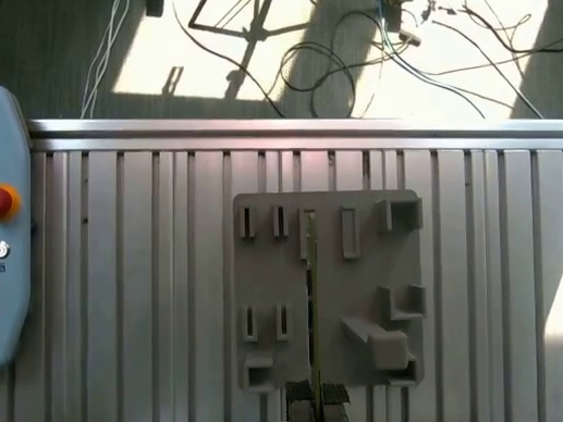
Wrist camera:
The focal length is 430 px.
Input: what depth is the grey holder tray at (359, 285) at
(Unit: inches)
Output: It's 18.6in away.
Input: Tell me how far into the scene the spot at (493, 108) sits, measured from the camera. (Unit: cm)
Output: Close to 139.2cm.
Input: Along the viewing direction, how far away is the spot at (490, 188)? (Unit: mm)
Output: Its depth is about 494mm.
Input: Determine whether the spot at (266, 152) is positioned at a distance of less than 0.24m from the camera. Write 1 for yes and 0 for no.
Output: 0
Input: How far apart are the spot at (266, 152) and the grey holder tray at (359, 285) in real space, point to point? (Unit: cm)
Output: Roughly 18.2cm.
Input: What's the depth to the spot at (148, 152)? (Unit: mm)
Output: It's 489mm away.
